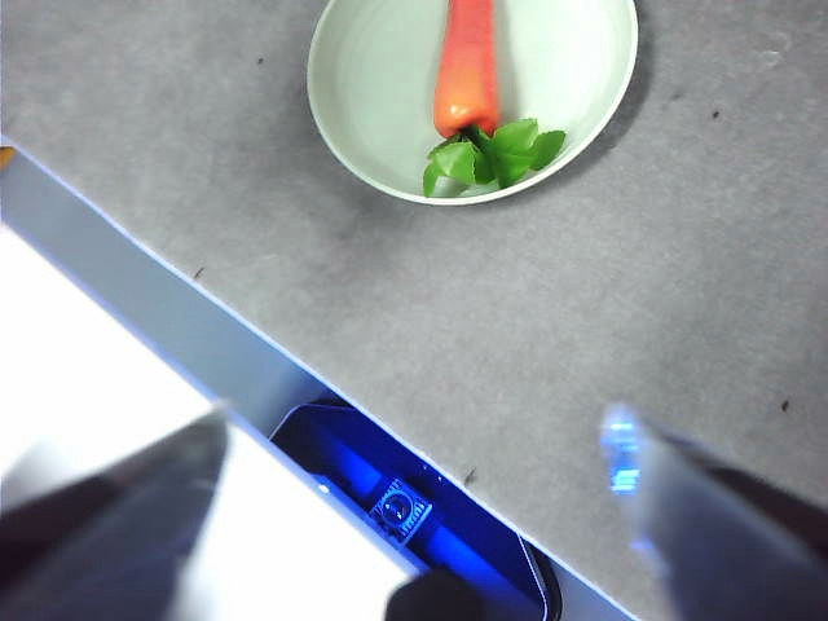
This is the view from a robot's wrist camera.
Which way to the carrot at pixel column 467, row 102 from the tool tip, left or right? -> right
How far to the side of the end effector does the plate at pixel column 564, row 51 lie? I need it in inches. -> 3.5in to the right
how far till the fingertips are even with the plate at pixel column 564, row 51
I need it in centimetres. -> approx. 28.4cm
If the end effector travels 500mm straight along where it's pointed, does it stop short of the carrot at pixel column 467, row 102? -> no
